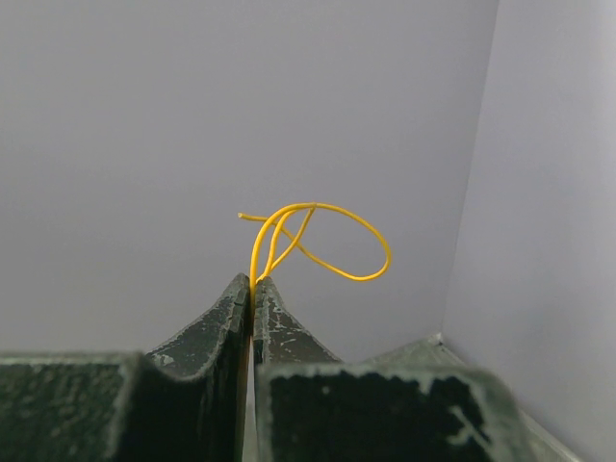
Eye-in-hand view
Please tell me the depth of the spot at [189, 294] as seen from the camera. Use mm. Leave out the unit. 719
depth of the spot at [76, 202]
Use mm. Leave out the unit. 564
dist the spot at [309, 310] to the spot at [528, 311]? Use mm. Leave out the unit. 439
